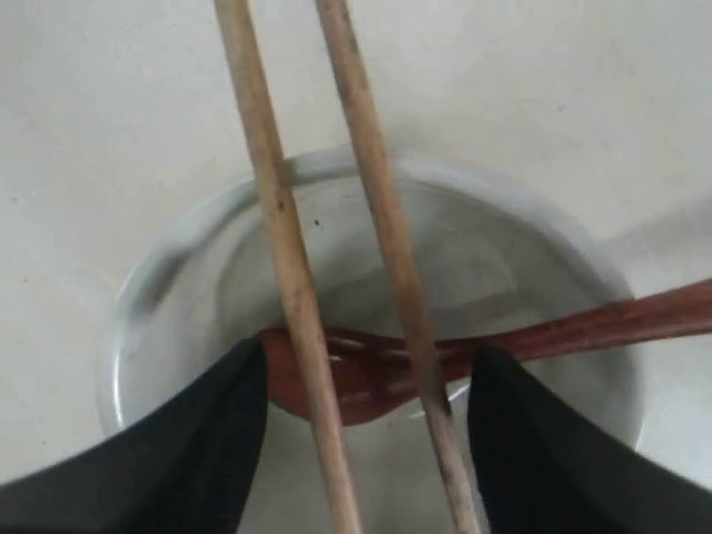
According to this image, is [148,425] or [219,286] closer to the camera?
[148,425]

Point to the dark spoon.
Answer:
(623, 323)

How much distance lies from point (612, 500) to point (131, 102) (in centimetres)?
15.1

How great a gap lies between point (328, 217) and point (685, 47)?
0.11 meters

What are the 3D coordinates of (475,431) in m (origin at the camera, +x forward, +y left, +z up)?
(0.113, -0.025, -0.038)

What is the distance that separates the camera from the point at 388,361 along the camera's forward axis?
148mm

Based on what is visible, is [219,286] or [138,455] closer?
[138,455]

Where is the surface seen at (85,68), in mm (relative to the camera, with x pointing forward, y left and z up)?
(155, 76, 49)

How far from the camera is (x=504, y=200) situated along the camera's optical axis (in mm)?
118

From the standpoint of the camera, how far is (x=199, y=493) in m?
0.07

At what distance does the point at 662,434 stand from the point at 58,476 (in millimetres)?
203

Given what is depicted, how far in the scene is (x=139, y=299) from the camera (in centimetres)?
12.8

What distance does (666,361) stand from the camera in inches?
7.37

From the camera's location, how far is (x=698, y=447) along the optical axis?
0.659ft

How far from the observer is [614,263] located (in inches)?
6.90

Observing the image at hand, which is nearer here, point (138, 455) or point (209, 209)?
point (138, 455)

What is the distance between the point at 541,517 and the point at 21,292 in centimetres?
17.3

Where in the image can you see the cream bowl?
(156, 278)

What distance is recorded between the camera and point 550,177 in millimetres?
165
